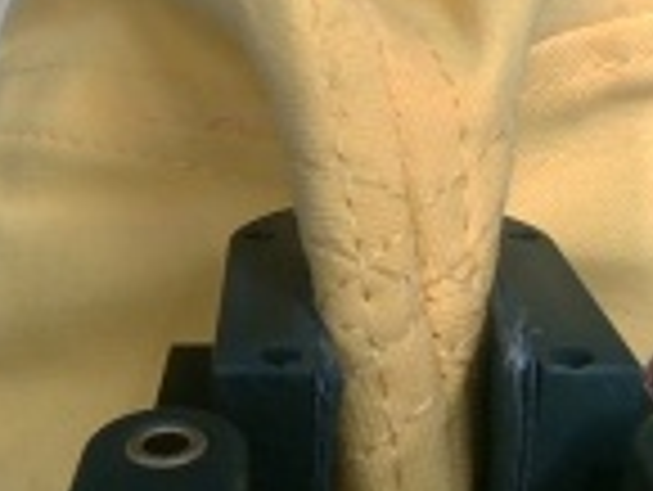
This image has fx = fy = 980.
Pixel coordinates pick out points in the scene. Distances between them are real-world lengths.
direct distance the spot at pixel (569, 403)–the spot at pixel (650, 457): 0.4 inches
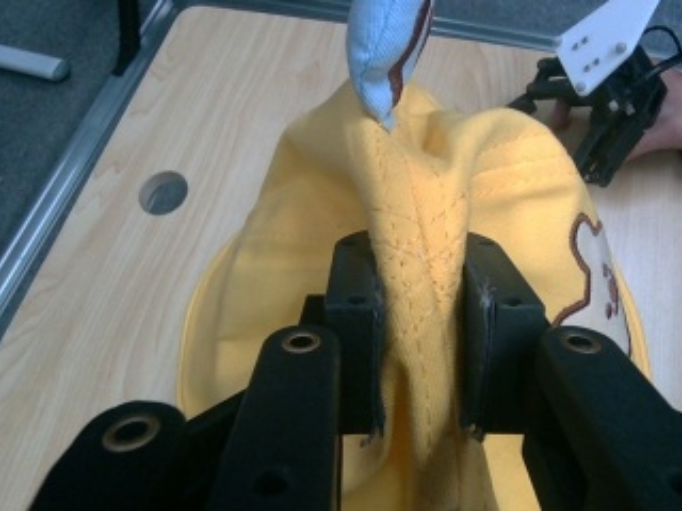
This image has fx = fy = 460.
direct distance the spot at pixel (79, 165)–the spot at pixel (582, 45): 52.5 inches
